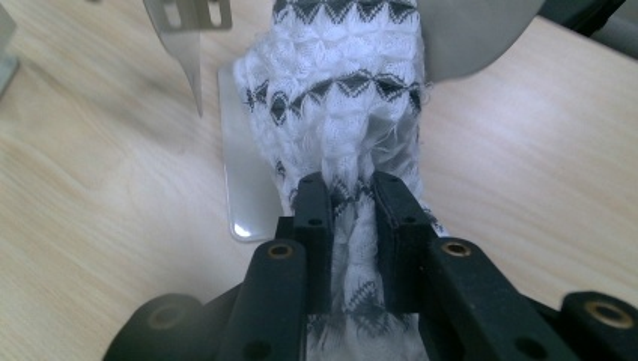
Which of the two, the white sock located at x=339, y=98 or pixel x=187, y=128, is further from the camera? Pixel x=187, y=128
